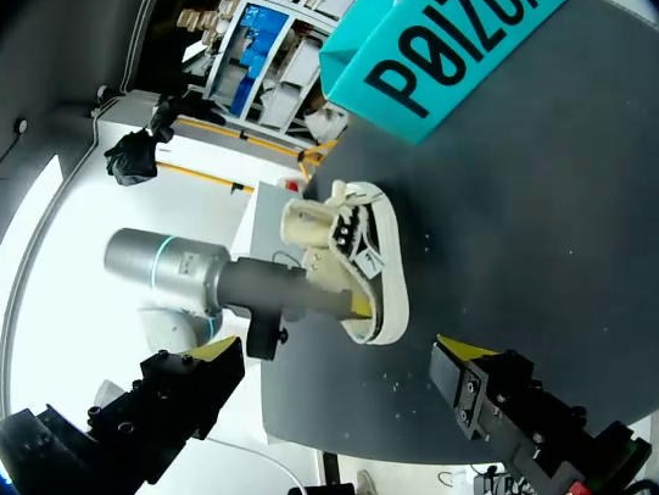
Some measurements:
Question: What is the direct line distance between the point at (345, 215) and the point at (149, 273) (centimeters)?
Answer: 26.0

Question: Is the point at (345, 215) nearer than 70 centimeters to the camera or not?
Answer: yes

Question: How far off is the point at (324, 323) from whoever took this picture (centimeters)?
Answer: 47.3

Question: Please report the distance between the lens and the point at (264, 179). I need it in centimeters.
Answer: 235.6

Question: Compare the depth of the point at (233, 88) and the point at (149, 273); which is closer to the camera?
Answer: point at (149, 273)

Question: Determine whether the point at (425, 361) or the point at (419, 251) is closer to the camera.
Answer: point at (425, 361)

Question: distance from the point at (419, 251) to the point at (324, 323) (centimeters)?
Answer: 24.8

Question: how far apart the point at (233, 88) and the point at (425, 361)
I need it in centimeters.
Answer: 325.2

